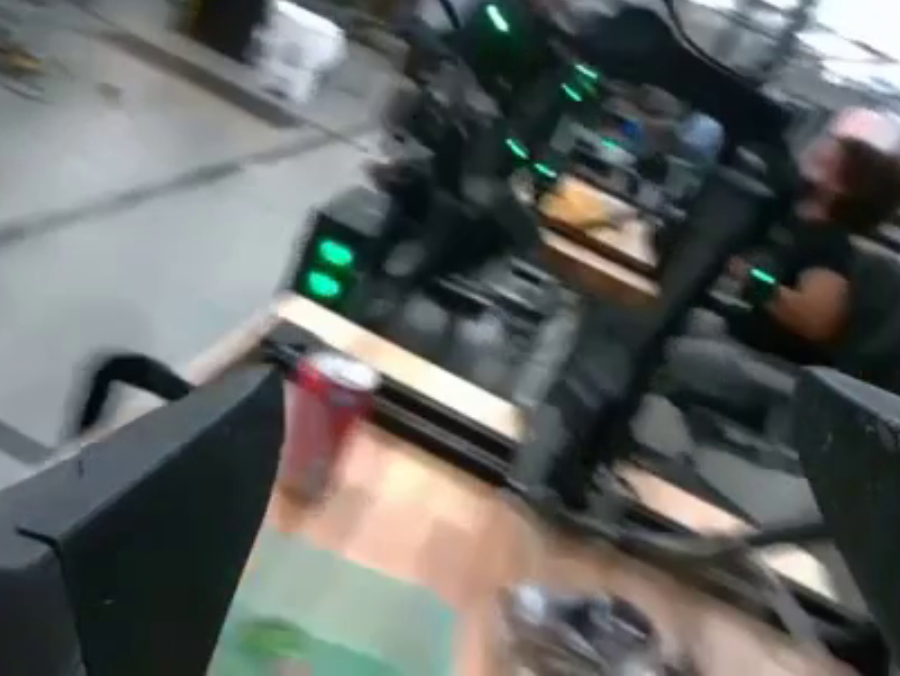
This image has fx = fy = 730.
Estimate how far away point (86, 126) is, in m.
3.423
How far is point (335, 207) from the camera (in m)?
2.346
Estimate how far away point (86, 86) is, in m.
3.906
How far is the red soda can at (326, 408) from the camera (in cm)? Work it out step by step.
Physical size ≈ 13.2 cm
Edges: (293, 492), (347, 357)
Size in pixels = √((347 − 293)² + (492 − 357)²) = 145 px
Distance from the camera = focal length × physical size / size in pixels = 730 × 13.2 / 145 = 66.5 cm
